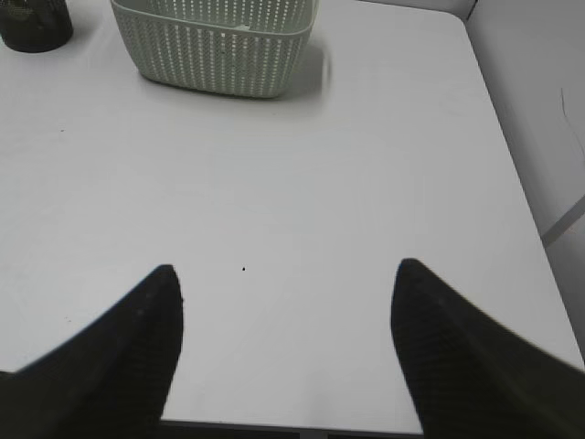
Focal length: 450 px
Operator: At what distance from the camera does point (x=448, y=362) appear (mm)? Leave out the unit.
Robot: 87
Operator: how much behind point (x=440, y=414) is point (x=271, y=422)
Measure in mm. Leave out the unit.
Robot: 207
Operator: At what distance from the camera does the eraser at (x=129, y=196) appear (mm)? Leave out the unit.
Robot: eraser not visible
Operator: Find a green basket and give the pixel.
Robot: (x=218, y=41)
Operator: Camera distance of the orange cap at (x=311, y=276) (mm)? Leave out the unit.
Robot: no orange cap in view
